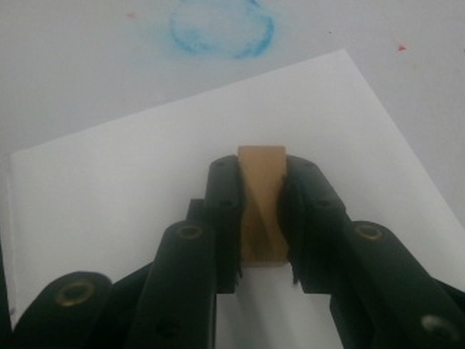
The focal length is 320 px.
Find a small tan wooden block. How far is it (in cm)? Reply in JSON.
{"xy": [262, 159], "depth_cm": 10.0}
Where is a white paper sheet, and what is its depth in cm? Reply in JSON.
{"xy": [105, 183], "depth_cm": 11.7}
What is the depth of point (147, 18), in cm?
14.7
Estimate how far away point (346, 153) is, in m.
0.126
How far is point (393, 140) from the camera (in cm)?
12.9
